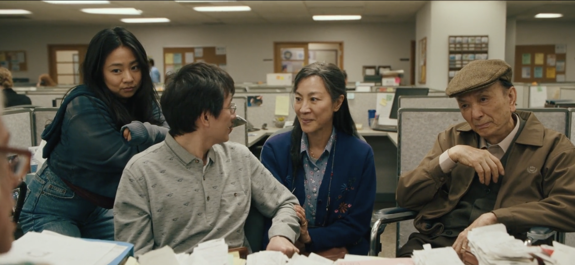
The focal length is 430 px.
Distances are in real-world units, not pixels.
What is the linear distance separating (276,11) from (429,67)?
3.08 metres

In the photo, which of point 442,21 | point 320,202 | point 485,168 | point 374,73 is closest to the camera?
point 485,168

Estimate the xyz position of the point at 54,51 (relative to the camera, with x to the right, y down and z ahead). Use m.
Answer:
(-5.98, -2.08, 11.14)

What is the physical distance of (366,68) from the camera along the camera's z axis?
10508 millimetres

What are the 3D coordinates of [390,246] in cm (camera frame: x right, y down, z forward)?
(71, 79, 301)

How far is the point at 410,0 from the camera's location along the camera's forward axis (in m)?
7.31

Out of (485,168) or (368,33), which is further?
(368,33)

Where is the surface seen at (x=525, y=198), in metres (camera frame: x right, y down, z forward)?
(0.77, 0.21, 1.40)

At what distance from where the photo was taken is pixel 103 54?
152 centimetres

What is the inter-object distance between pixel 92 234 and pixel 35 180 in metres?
0.27

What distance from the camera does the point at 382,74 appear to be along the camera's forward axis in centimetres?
926

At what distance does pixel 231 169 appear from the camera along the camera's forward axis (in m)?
1.32

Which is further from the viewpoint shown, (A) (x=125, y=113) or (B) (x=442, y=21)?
(B) (x=442, y=21)

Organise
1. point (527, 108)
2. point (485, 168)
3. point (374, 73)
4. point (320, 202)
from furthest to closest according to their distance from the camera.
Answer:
point (374, 73) > point (527, 108) > point (320, 202) > point (485, 168)

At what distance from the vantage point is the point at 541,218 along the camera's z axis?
4.26 ft

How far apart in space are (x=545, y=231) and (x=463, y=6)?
6.91 m

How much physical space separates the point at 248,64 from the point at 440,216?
962cm

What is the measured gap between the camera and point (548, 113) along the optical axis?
196cm

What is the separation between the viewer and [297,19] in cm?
967

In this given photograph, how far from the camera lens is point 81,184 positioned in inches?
57.0

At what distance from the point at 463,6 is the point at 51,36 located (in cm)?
964

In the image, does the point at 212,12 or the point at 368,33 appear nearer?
the point at 212,12

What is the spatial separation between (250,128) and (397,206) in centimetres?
186
